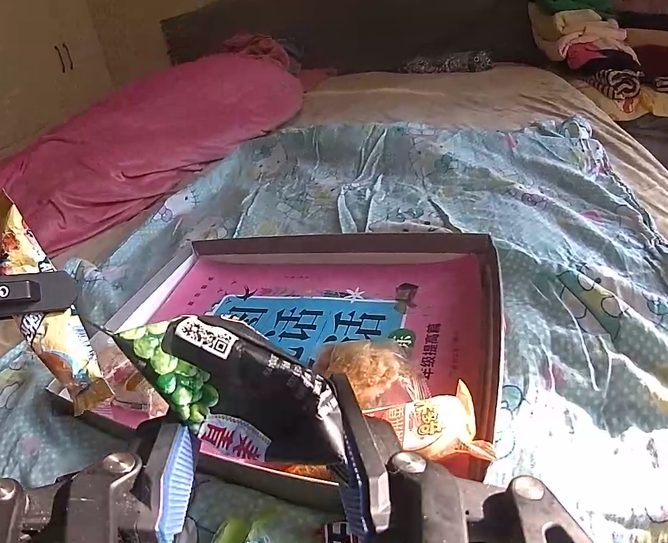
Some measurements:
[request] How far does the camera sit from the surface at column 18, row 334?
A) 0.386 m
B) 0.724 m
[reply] A) 0.386 m
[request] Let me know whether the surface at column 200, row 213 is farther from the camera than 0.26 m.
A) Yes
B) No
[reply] A) Yes
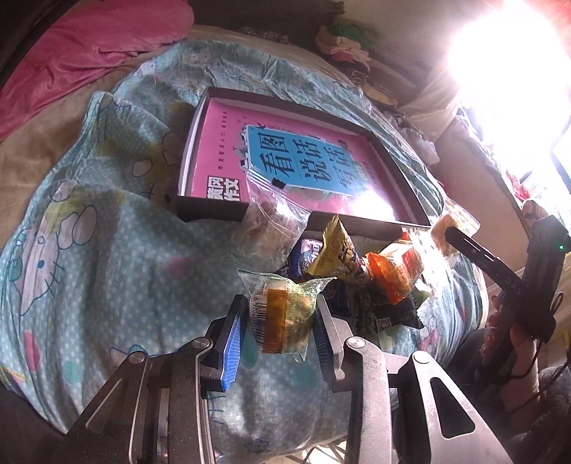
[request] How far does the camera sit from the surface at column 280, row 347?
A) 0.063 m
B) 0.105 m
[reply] B) 0.105 m
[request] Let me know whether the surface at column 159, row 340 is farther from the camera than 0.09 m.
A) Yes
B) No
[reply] A) Yes
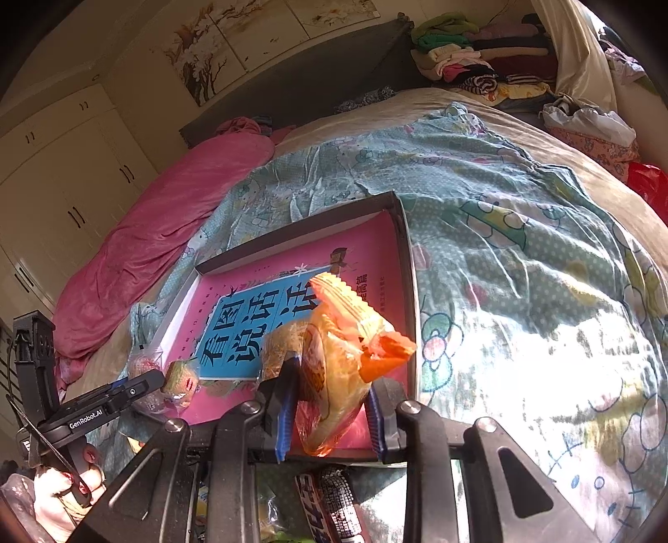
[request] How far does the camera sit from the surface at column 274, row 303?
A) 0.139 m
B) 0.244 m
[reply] B) 0.244 m
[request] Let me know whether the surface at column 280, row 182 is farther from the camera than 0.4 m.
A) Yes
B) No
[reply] A) Yes
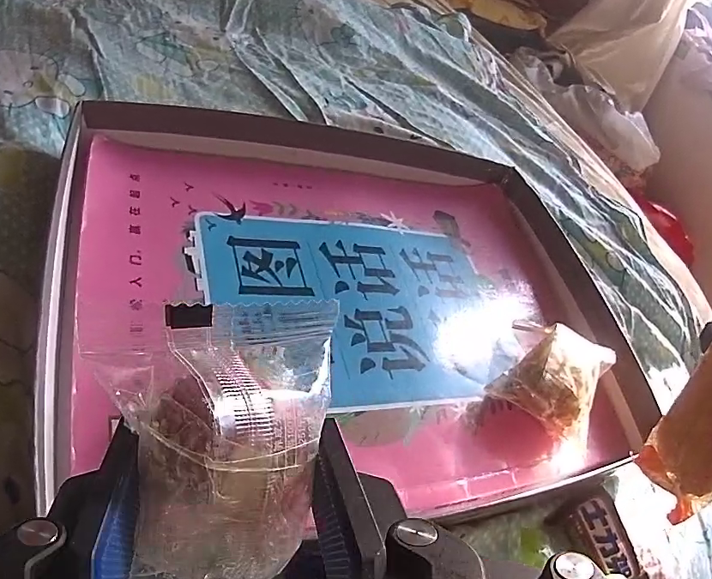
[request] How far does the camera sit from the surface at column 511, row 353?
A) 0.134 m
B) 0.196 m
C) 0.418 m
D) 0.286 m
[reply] D) 0.286 m
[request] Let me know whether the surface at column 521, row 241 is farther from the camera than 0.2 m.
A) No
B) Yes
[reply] B) Yes
